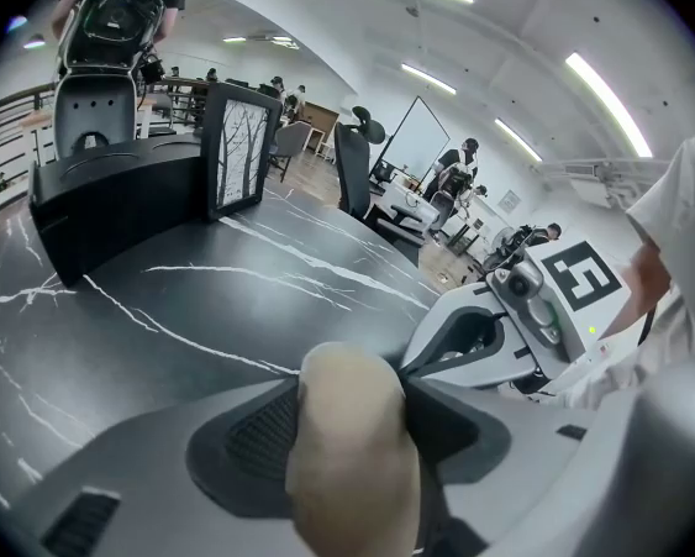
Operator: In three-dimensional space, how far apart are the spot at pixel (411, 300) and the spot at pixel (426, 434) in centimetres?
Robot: ~23.1 centimeters
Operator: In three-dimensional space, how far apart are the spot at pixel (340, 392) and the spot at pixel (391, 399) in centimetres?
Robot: ~2.6 centimeters
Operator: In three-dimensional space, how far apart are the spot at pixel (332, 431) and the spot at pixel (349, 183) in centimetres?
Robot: ~101.6 centimeters
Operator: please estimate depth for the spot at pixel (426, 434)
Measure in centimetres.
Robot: ~6.3 centimeters
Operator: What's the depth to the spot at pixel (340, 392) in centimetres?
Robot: ~8.0 centimeters
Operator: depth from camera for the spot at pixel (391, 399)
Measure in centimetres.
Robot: ~7.9 centimeters
